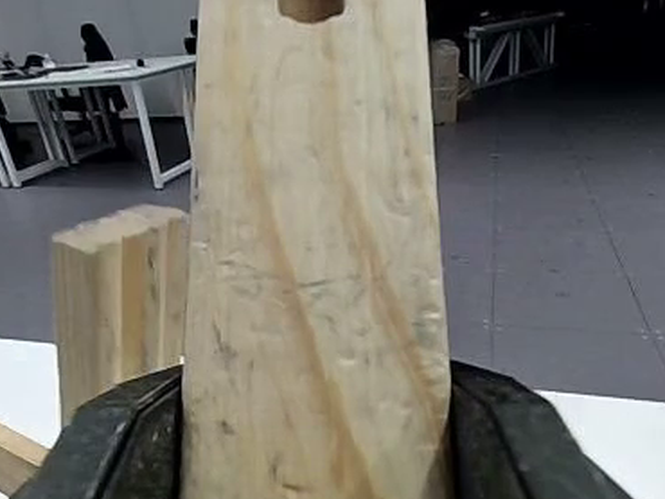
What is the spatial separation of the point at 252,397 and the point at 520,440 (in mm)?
37

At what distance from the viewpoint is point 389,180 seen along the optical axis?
0.09 meters

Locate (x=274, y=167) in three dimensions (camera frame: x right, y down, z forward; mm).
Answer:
(-9, -13, 89)

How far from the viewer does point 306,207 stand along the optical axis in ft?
0.28

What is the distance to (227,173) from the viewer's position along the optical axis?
3.49 inches

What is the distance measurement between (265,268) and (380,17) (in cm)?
4.7

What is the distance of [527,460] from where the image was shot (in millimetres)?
59

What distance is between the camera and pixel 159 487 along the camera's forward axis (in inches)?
2.69

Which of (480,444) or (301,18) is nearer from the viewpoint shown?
(480,444)

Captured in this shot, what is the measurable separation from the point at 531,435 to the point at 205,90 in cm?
7.2

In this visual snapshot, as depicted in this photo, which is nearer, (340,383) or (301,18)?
(340,383)

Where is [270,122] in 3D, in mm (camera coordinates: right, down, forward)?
(-10, -20, 91)

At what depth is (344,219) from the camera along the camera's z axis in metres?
0.09

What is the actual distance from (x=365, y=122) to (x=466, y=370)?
42mm

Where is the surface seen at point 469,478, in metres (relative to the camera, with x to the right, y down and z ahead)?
(0.018, 0.030, 0.069)

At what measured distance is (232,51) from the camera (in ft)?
0.31

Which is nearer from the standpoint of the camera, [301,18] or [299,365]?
[299,365]

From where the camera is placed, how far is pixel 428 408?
0.08 metres

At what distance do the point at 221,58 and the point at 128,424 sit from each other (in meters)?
0.06

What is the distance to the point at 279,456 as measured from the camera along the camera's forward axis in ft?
0.24

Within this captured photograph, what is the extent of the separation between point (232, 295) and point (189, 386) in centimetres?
1.5
